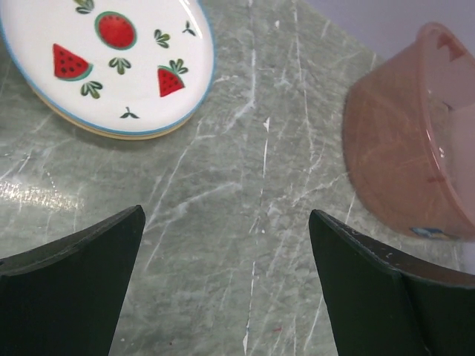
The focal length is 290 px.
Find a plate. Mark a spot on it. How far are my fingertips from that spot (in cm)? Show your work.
Where the fingertips would meet: at (224, 214), depth ~ 14.9 cm
Plate: at (122, 67), depth ~ 30.4 cm
Ahead = object depth - fingertip depth = 30.4 - 14.9 = 15.5 cm
Right of the fingertips ~ -11.4 cm
Down from the fingertips ~ -13.7 cm
Total distance = sqrt(ahead**2 + right**2 + down**2) = sqrt(15.5**2 + (-11.4)**2 + (-13.7)**2) = 23.6 cm
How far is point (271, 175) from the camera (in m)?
0.430
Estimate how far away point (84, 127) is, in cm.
28.2
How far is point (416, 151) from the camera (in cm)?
39.1
